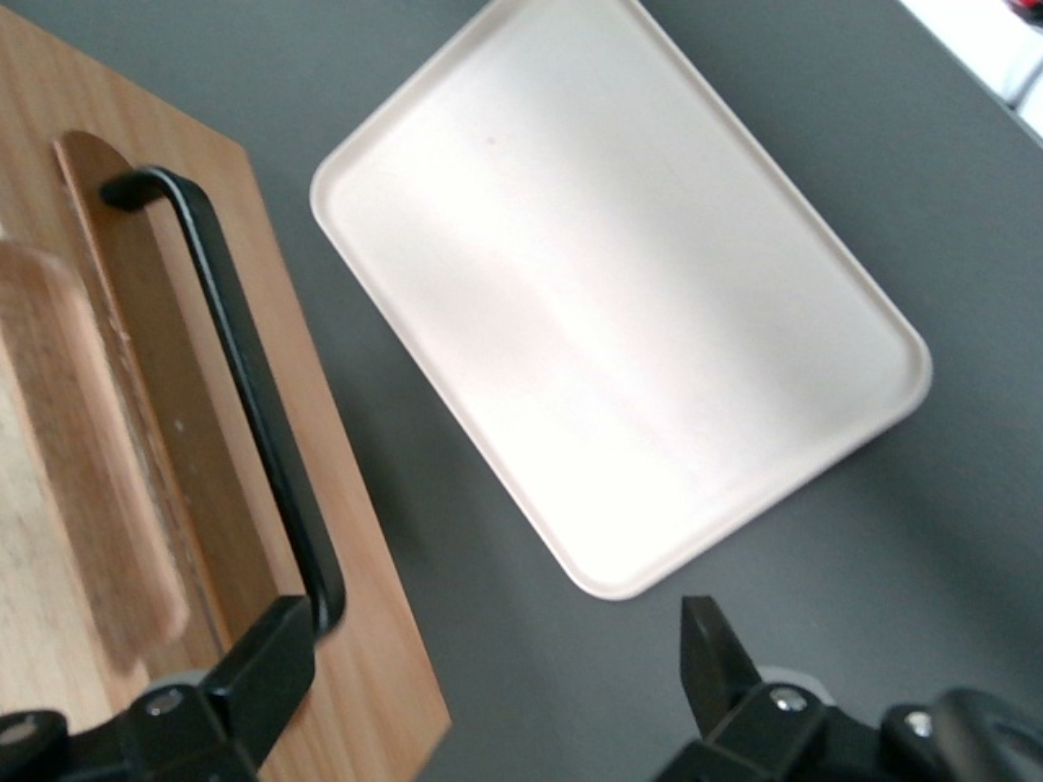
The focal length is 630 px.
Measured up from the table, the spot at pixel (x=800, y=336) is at 0.0 centimetres.
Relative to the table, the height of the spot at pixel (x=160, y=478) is 27.6 centimetres.
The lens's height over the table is 44.3 centimetres.
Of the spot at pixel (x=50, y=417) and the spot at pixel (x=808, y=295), the spot at pixel (x=50, y=417) is higher.
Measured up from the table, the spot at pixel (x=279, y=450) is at 25.3 centimetres.
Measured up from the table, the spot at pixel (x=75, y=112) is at 26.4 centimetres.
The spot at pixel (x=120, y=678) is 30.3 centimetres above the table.
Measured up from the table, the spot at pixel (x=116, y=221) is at 26.5 centimetres.
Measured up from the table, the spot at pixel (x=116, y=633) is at 29.9 centimetres.
